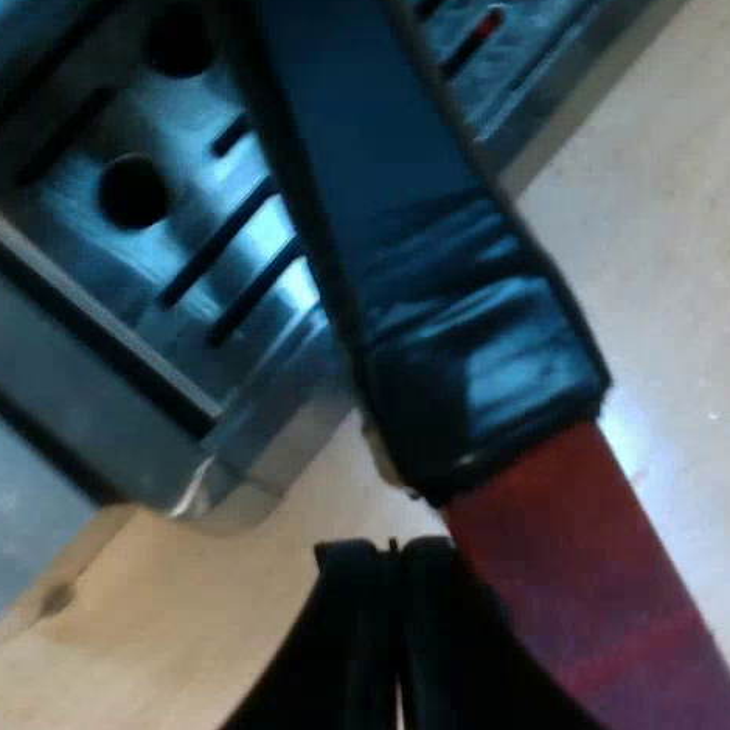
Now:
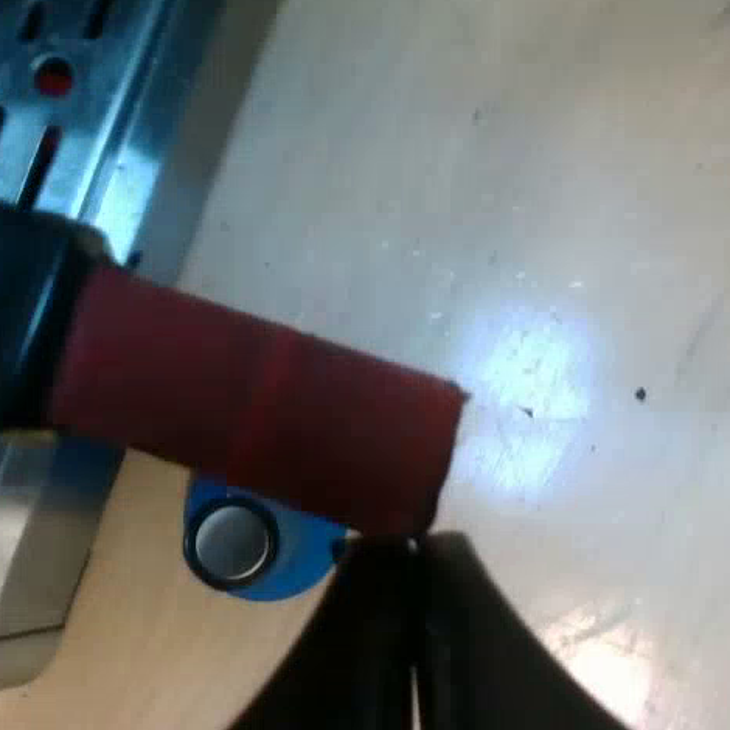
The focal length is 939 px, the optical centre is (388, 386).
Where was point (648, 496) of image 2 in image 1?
out of view
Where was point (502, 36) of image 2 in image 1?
out of view
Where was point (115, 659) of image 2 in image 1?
[328, 517]
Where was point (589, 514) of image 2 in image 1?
out of view
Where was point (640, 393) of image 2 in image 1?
out of view
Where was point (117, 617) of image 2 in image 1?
[343, 478]
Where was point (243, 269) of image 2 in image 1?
[577, 196]
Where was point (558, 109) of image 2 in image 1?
out of view
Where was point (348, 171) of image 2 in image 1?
[710, 140]
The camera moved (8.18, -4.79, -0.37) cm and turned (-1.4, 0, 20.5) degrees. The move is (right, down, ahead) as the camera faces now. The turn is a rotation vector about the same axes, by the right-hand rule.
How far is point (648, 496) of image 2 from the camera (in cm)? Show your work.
Same point in image 1: out of view, so can't triangulate
Estimated depth ≈ 30.3 cm
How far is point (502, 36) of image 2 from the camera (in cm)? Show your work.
Same point in image 1: out of view, so can't triangulate
Estimated depth ≈ 31.2 cm
